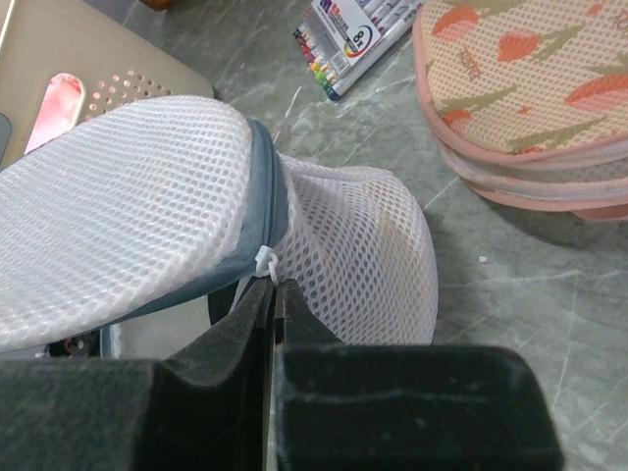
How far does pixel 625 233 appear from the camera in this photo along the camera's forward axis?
0.668ft

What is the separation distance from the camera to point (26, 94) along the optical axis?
310 mm

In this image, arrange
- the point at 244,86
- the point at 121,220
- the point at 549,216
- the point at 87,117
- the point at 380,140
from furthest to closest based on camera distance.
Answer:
1. the point at 244,86
2. the point at 87,117
3. the point at 380,140
4. the point at 549,216
5. the point at 121,220

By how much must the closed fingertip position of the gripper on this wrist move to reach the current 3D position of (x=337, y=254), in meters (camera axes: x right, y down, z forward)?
(0.021, -0.010, 0.023)

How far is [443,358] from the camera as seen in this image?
3.4 centimetres

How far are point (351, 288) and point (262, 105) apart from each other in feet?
0.908

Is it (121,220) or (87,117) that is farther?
(87,117)

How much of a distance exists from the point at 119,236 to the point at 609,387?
0.711 ft

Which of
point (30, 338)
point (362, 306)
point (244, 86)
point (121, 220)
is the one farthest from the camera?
point (244, 86)

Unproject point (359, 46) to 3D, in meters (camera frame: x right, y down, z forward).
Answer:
(0.034, -0.140, 0.316)

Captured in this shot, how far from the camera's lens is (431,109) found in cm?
26.3

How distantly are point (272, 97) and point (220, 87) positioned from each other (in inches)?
3.67

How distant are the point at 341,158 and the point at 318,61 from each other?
0.090 m

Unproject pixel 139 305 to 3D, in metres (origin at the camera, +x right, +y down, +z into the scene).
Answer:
(-0.056, 0.022, 0.133)

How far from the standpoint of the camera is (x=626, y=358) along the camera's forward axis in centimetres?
19.3

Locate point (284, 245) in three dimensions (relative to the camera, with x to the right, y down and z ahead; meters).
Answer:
(-0.011, 0.004, 0.150)

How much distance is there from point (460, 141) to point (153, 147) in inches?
6.41

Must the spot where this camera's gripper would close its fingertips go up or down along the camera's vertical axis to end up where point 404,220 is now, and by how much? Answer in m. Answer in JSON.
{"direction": "up", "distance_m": 0.026}

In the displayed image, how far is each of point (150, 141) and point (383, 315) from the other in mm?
122

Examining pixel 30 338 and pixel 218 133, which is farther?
pixel 218 133

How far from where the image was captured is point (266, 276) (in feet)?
0.469

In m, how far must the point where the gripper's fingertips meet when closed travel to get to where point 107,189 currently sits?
0.078

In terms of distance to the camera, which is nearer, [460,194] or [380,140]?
[460,194]

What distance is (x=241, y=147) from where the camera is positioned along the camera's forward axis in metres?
0.159

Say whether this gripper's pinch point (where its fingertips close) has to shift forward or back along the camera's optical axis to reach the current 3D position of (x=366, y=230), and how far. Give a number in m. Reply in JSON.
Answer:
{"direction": "forward", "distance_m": 0.040}

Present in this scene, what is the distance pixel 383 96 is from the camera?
311 millimetres

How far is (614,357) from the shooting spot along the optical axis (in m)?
0.196
